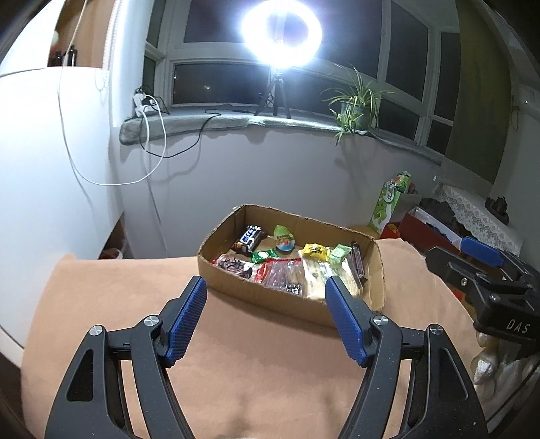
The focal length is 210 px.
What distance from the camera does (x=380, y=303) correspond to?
0.734 feet

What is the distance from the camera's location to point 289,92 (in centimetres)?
121.8

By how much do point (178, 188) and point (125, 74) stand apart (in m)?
0.497

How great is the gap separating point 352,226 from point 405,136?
1434 mm

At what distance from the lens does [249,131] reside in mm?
614

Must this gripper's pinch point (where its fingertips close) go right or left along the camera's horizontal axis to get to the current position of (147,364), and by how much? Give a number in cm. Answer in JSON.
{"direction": "left", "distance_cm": 3.9}

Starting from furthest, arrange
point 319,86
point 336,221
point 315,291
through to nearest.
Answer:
point 319,86
point 336,221
point 315,291

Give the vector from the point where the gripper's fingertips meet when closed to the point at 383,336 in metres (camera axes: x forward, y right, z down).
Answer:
(-0.069, 0.045, 0.008)

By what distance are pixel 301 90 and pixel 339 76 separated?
1.089 ft

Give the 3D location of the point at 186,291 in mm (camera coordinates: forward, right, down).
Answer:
(96, -40, 34)

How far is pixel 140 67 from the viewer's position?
21.90 inches

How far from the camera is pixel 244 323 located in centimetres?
25.4

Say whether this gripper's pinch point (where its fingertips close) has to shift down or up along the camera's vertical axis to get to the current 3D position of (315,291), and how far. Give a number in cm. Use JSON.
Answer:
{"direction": "down", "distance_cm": 5.5}

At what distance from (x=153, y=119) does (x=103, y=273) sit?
483mm

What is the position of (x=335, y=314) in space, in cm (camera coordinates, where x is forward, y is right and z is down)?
(9.7, 3.6, 4.7)

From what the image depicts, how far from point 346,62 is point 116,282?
5.860ft

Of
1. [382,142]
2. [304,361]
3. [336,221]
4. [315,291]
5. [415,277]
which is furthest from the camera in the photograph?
[336,221]

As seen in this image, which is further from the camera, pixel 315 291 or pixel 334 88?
pixel 334 88

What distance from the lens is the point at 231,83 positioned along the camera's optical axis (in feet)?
3.682

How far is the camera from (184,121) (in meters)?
0.542

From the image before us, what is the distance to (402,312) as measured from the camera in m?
0.274

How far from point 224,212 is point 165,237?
0.860 feet

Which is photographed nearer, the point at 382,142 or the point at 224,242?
the point at 224,242

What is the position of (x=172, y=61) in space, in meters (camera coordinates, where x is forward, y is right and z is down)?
(0.905, -0.589, -1.024)

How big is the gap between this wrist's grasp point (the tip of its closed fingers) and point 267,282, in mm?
144

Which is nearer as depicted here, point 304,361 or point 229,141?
point 304,361

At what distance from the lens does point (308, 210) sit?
0.836m
